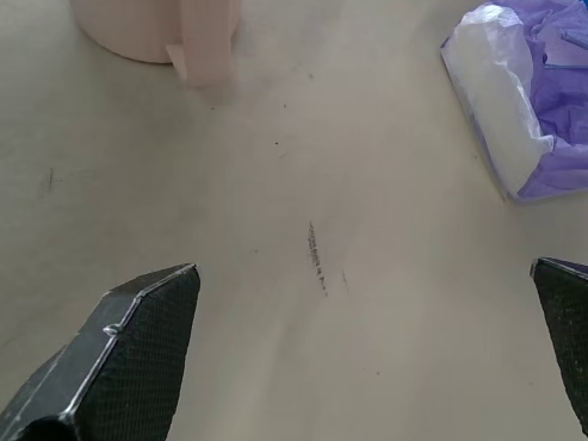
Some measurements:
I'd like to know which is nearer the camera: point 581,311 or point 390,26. point 581,311
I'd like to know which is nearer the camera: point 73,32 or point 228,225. point 228,225
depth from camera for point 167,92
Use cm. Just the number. 18.7
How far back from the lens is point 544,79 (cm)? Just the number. 19.1
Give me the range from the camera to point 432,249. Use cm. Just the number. 17.3
